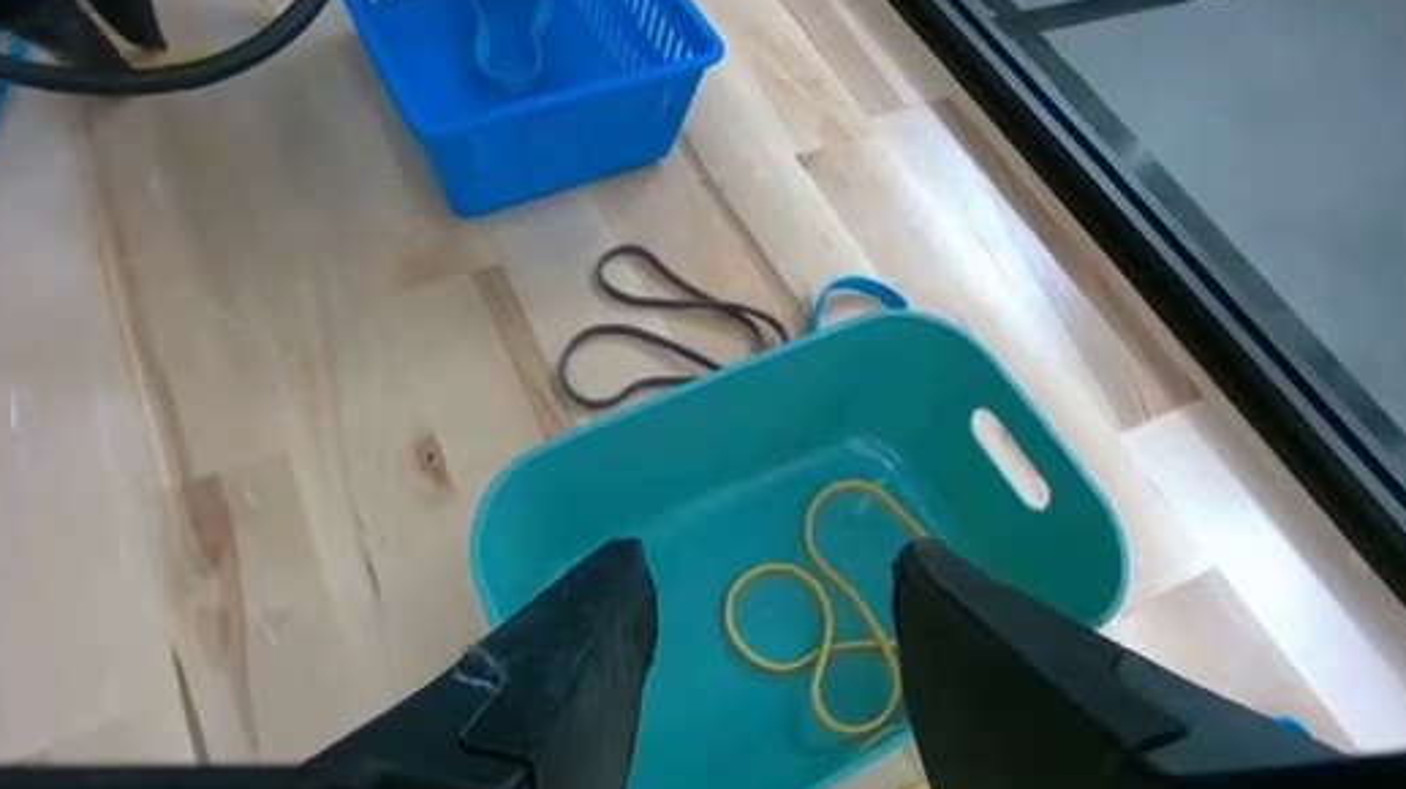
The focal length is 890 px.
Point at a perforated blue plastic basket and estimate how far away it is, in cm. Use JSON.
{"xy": [528, 137], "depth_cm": 29.8}
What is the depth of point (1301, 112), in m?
1.761
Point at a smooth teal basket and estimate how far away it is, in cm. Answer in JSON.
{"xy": [692, 474], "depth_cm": 26.5}
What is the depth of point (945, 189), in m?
0.367
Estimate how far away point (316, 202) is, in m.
0.327
